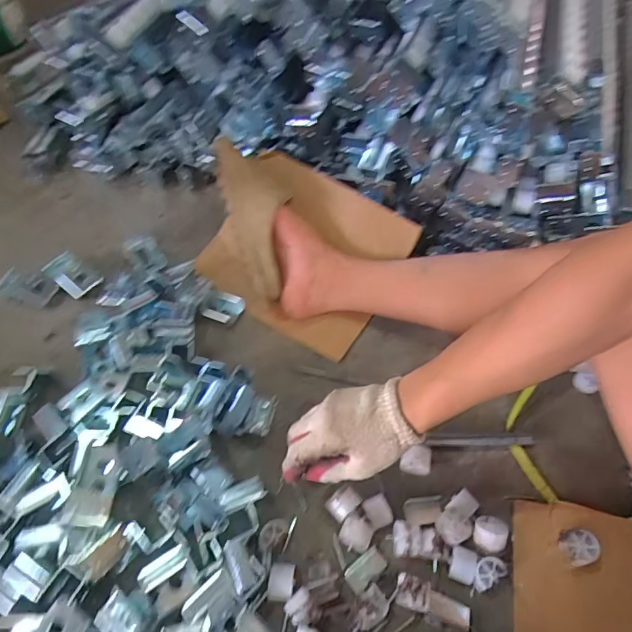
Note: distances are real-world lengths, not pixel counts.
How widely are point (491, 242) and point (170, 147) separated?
1.980 ft

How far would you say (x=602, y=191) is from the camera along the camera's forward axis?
2.174 feet

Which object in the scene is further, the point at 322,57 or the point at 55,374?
the point at 322,57

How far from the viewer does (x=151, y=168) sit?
867 mm

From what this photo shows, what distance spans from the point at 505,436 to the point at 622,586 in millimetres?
186

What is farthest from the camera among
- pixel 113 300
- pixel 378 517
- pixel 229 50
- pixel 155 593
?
pixel 229 50

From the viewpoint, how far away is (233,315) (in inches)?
27.65

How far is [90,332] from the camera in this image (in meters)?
0.642

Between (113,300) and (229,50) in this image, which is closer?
(113,300)

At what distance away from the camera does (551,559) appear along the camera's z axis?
50.6 cm

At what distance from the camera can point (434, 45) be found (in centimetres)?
66.4

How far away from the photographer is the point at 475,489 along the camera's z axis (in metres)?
0.554

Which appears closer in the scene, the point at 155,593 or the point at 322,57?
the point at 155,593

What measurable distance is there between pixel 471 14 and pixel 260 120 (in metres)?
0.358

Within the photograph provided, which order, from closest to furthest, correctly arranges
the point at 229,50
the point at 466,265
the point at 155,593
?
the point at 155,593 < the point at 466,265 < the point at 229,50

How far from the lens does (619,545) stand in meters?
0.501

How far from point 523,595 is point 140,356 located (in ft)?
1.779

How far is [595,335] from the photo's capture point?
14.31 inches

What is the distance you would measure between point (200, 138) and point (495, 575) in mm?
802

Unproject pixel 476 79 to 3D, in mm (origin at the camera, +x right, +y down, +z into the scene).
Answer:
(241, -355, 677)

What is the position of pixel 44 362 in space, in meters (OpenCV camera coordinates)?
(-0.406, 0.069, 0.676)

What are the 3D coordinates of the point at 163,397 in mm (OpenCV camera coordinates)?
(-198, 106, 587)

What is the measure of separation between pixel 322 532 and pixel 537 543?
0.246 metres
